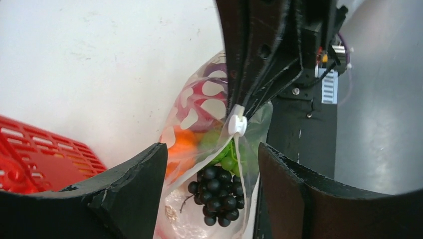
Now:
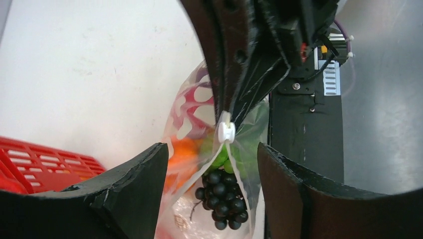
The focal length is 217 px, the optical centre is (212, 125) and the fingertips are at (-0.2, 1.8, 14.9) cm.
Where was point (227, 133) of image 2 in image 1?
[239, 126]
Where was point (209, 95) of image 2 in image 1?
[217, 90]
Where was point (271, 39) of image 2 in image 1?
[294, 38]
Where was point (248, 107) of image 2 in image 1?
[258, 103]
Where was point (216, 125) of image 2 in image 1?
[226, 118]
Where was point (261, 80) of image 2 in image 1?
[275, 78]
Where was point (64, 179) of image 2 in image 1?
[57, 162]
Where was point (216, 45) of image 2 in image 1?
[241, 37]
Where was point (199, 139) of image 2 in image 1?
[202, 131]
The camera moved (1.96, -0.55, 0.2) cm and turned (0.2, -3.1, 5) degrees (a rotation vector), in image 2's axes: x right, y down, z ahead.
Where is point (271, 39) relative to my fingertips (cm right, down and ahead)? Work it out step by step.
Same point in image 1: (294, 38)
Lens distortion: small
Without the rotation = (294, 38) rotated by (-0.2, 3.1, -5) degrees = (299, 30)
Shift in x = 299 - 271 = 28 px
Pixels from centre = 299 - 212 = 87 px
Depth = (focal length * move right - pixels from centre * move ahead) / shift = (217 * 1.96 - 87 * 0.2) / 28 = (425.32 - 17.4) / 28 = 407.92 / 28 = 14.6 cm
Right of the camera = (x - centre x) * depth / focal length = (271 - 212) * 14.6 / 217 = 4.0 cm
Down from the camera = (y - centre y) * depth / focal length = (39 - 125) * 14.6 / 217 = -5.8 cm
From the fingertips = (right, down, depth) - fingertips = (4.0, -5.8, 14.6) - (-0.2, 1.8, 14.9) = (4.2, -7.6, -0.3) cm
Would closing now pinch that exact spot? no
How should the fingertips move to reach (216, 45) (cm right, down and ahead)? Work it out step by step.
Same point in image 1: (241, 37)
Lens distortion: small
Without the rotation = (241, 37) rotated by (-0.2, 3.1, -5) degrees = (245, 34)
Shift in x = 245 - 216 = 29 px
Pixels from centre = 245 - 212 = 33 px
Depth = (focal length * move right - pixels from centre * move ahead) / shift = (217 * 1.96 - 33 * 0.2) / 29 = (425.32 - 6.6) / 29 = 418.72 / 29 = 14.4 cm
Right of the camera = (x - centre x) * depth / focal length = (216 - 212) * 14.4 / 217 = 0.3 cm
Down from the camera = (y - centre y) * depth / focal length = (45 - 125) * 14.4 / 217 = -5.3 cm
From the fingertips = (right, down, depth) - fingertips = (0.3, -5.3, 14.4) - (-0.2, 1.8, 14.9) = (0.5, -7.1, -0.5) cm
Would closing now pinch that exact spot? no
